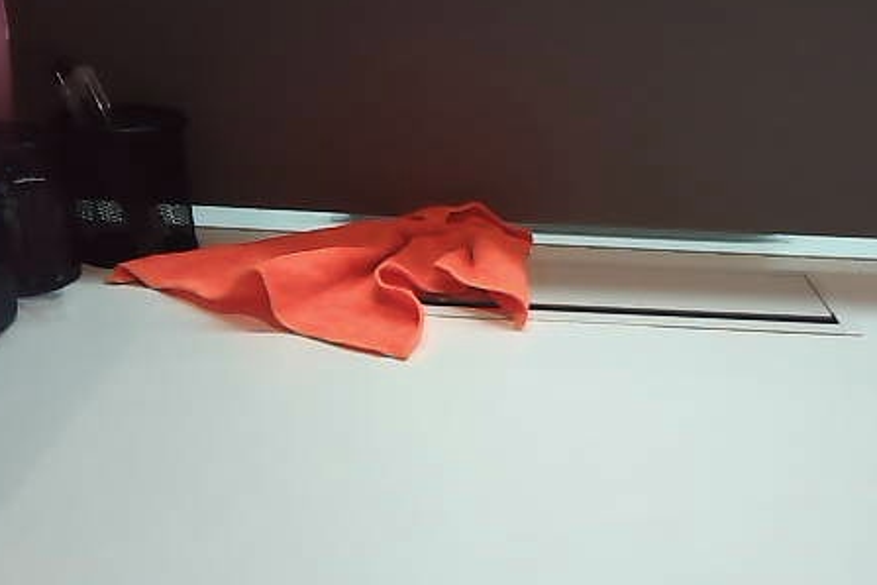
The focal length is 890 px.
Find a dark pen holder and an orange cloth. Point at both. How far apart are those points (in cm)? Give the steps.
Dark pen holder: pixel (126, 165), depth ≈ 61.4 cm
Orange cloth: pixel (348, 285), depth ≈ 59.0 cm
Offset across the image ≈ 17.8 cm
Depth offset = 61.4 - 59.0 = 2.4 cm
Straight-line distance = √(offset across the image² + depth offset²) = √(17.8² + 2.4²) = 18.0 cm
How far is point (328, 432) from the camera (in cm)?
45.2
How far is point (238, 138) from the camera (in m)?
0.678
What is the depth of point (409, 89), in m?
0.659
